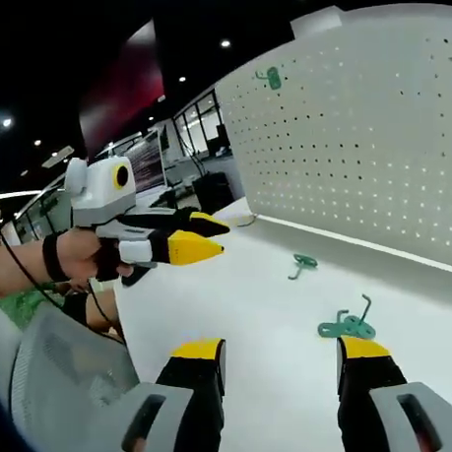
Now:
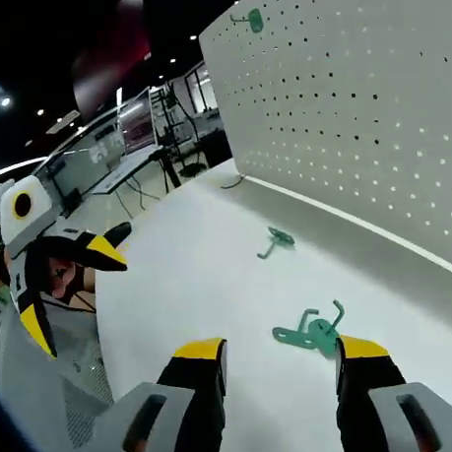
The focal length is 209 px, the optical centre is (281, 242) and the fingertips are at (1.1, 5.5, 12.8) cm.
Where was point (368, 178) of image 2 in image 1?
[370, 208]
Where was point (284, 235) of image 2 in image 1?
[308, 260]
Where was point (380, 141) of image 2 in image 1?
[377, 178]
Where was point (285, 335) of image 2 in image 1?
[328, 329]
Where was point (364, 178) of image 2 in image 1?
[367, 209]
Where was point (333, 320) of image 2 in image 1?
[362, 312]
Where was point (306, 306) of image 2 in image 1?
[338, 308]
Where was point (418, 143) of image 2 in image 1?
[404, 176]
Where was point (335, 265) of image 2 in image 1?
[355, 278]
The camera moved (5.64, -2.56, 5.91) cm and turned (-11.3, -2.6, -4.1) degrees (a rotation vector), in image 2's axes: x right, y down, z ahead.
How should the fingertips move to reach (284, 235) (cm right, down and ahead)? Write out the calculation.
In image 1: (308, 260)
Lens distortion: small
Corrected for the turn = (308, 260) rotated by (11.3, 2.6, 4.1) degrees = (318, 221)
Disparity in x = 318 - 284 = 34 px
Pixels from centre = 318 - 281 = 37 px
Depth = (focal length * move right - pixels from centre * move ahead) / disparity = (209 * 5.64 - 37 * 5.91) / 34 = (1178.76 - 218.67) / 34 = 960.09 / 34 = 28.2 cm
Right of the camera = (x - centre x) * depth / focal length = (284 - 281) * 28.2 / 209 = 0.4 cm
Down from the camera = (y - centre y) * depth / focal length = (235 - 242) * 28.2 / 209 = -0.9 cm
Offset = (right, down, depth) - fingertips = (0.4, -0.9, 28.2) - (1.1, 5.5, 12.8) = (-0.7, -6.4, 15.4) cm
Between the fingers? no
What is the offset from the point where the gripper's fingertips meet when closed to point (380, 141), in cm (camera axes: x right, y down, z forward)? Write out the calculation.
In image 1: (377, 178)
Lens distortion: large, but it has little effect on this depth
Corrected for the turn = (377, 178) rotated by (11.3, 2.6, 4.1) degrees = (404, 136)
Disparity in x = 404 - 380 = 24 px
Pixels from centre = 404 - 281 = 123 px
Depth = (focal length * move right - pixels from centre * move ahead) / disparity = (209 * 5.64 - 123 * 5.91) / 24 = (1178.76 - 726.93) / 24 = 451.83 / 24 = 18.8 cm
Right of the camera ≈ 10.7 cm
Down from the camera ≈ -11.0 cm
Offset = (right, down, depth) - fingertips = (10.7, -11.0, 18.8) - (1.1, 5.5, 12.8) = (9.6, -16.5, 6.0) cm
Between the fingers? no
